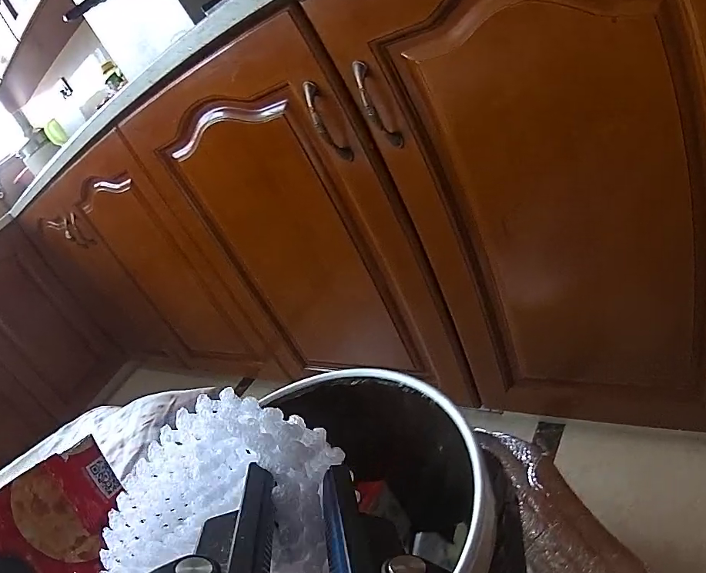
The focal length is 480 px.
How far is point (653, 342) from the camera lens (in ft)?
1.679

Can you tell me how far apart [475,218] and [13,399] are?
4.871 feet

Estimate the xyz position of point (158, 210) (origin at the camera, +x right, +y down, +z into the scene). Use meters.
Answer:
(-0.364, -0.154, 0.843)

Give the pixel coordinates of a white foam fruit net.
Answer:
(205, 488)

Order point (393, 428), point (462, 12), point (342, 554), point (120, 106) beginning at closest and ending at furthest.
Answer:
point (342, 554)
point (393, 428)
point (462, 12)
point (120, 106)

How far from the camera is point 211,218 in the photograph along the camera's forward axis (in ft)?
2.578

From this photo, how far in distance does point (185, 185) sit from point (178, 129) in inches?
4.54

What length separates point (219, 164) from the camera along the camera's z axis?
0.688 m

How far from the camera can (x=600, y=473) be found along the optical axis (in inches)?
24.12

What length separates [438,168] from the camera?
53.0cm

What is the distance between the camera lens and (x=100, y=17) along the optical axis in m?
0.943

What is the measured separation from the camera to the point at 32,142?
1.339m

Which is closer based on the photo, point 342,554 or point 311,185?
point 342,554

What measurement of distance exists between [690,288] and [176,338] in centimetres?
115.9

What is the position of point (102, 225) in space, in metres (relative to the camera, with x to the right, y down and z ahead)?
(-0.579, -0.159, 0.998)

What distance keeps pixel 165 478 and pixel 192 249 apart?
32.02 inches

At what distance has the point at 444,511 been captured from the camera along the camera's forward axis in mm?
277

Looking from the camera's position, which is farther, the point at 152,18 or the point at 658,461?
the point at 152,18
